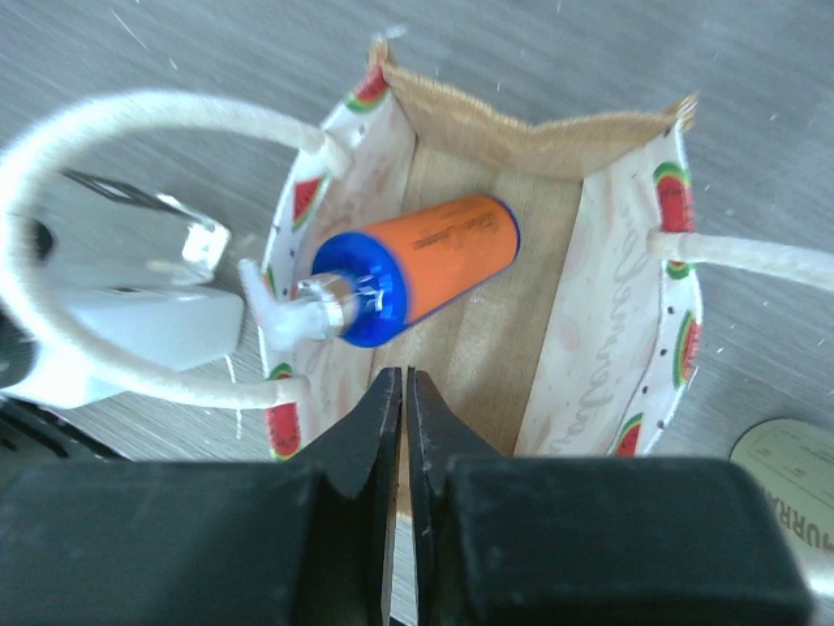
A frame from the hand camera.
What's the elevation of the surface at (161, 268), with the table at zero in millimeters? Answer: 62
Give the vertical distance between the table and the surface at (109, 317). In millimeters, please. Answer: 140
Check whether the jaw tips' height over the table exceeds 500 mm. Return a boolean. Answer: false
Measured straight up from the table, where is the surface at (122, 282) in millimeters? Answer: 103
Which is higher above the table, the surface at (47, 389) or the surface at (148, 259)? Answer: surface at (47, 389)
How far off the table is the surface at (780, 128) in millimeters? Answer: 0
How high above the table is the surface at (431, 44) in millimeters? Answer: 0
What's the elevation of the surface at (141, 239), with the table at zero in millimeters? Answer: 83
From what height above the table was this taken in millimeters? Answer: 358
